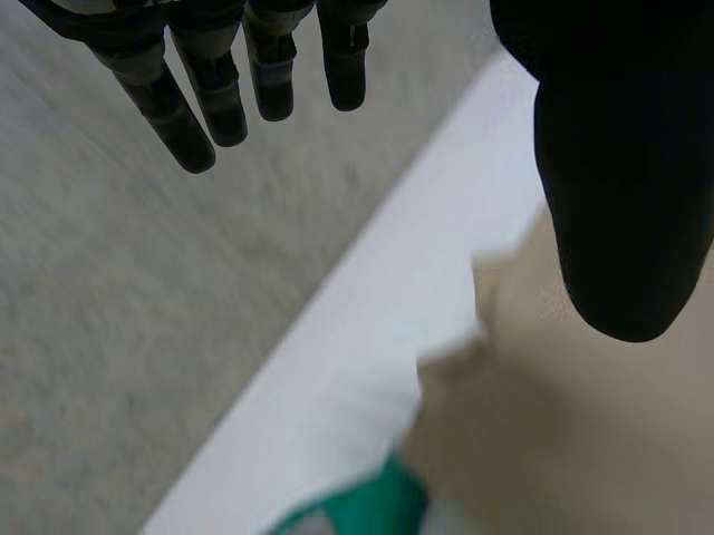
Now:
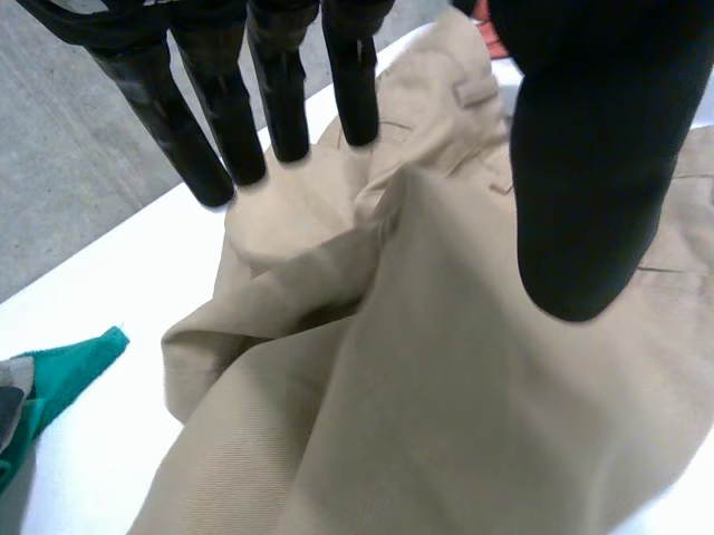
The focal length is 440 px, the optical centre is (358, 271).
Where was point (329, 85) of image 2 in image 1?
[433, 137]
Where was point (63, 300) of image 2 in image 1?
[270, 434]
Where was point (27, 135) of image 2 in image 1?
[187, 271]
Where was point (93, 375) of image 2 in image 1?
[412, 513]
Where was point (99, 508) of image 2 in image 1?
out of view
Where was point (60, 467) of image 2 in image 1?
out of view
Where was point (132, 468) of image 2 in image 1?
out of view
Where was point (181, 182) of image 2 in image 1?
[328, 276]
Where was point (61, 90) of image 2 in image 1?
[208, 217]
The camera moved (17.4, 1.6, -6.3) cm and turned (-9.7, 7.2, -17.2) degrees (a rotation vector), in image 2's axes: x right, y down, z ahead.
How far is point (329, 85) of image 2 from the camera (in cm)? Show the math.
In image 1: (433, 137)
Lens distortion: small
With the camera's turn undone = (433, 137) rotated by (9.7, -7.2, 17.2) degrees = (430, 77)
Parallax in x = 430 − 329 = 101 px
Pixels from centre = 430 − 358 = 72 px
Depth = (focal length × move right − pixels from centre × move ahead) / parallax = (440 × 17.4 − 72 × (-6.3)) / 101 = (7656 − (-453.6)) / 101 = 8109.6 / 101 = 80.3 cm
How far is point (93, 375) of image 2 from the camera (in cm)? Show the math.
In image 1: (412, 513)
Lens distortion: small
With the camera's turn undone = (412, 513) rotated by (9.7, -7.2, 17.2) degrees = (297, 421)
Parallax in x = 297 − 93 = 204 px
Pixels from centre = 297 − 358 = -61 px
Depth = (focal length × move right − pixels from centre × move ahead) / parallax = (440 × 17.4 − (-61) × (-6.3)) / 204 = (7656 − 384.3) / 204 = 7271.7 / 204 = 35.6 cm
